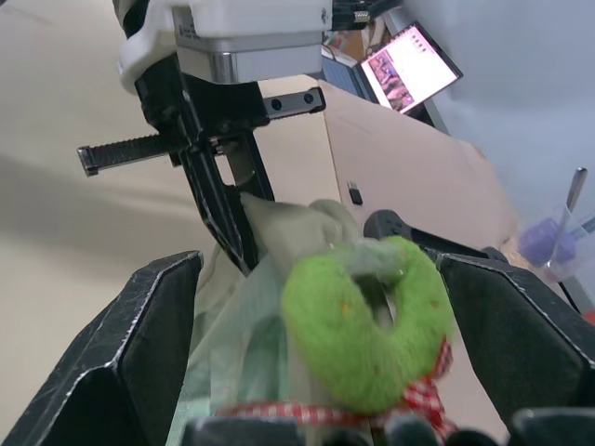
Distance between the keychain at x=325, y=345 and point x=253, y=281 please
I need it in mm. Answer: 71 millimeters
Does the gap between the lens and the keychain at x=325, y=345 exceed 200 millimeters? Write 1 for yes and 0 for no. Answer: 0
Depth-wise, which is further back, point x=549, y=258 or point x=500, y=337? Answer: point x=549, y=258
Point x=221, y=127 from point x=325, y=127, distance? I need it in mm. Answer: 389 millimeters
